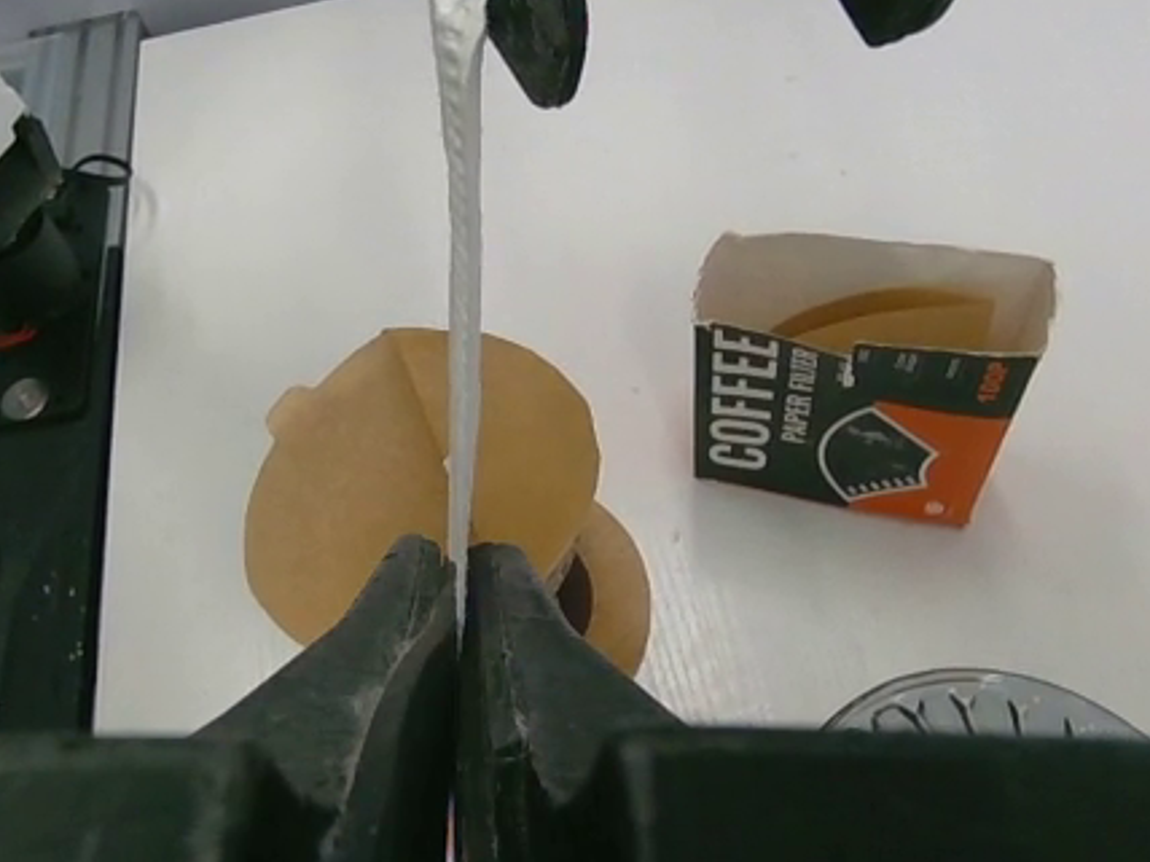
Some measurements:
> Can you estimate how wide the box at 863,377 actually is?
130 mm
> From the camera, how far is the box at 863,377?
435 mm
